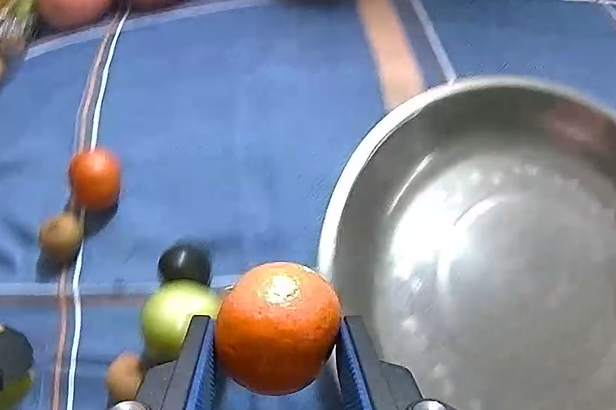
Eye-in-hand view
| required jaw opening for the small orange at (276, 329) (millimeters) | 29 |
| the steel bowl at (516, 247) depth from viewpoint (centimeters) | 21.7 |
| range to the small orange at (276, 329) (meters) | 0.104 |
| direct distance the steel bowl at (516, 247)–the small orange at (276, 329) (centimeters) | 17.3 |
